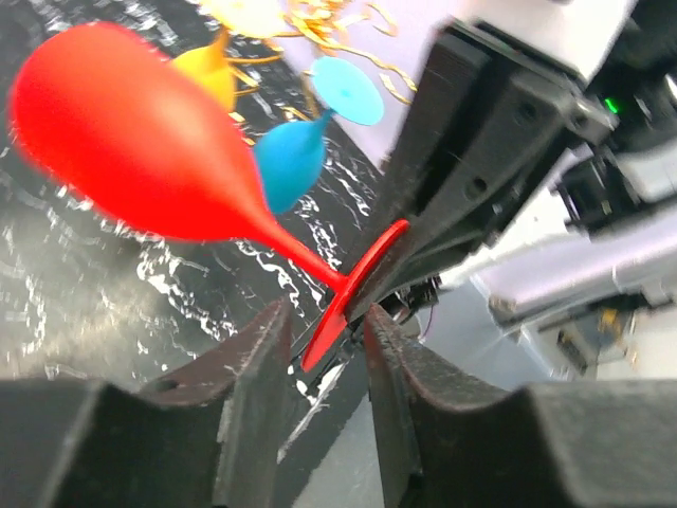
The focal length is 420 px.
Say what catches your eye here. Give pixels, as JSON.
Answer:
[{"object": "yellow glass", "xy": [212, 64]}]

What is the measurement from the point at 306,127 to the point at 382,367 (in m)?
0.36

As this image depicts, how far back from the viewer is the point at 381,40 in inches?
30.52

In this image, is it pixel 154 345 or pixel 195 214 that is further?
pixel 154 345

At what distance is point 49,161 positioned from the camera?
181mm

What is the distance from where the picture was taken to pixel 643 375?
2417 mm

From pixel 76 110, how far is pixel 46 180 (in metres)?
0.41

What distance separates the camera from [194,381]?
76mm

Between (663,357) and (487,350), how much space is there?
228.7cm

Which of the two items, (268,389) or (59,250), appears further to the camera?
(59,250)

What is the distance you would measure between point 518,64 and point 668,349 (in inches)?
118.79

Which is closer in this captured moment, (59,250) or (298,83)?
(59,250)

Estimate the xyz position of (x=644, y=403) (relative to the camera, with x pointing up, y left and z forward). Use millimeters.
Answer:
(-11, -25, 32)

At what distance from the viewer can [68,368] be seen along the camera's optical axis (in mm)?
430

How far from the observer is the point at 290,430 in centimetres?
54.0

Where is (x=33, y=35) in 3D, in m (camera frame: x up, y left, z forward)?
(0.306, 0.411, 0.565)

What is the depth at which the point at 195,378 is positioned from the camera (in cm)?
7.8

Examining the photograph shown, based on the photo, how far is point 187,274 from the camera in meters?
0.55
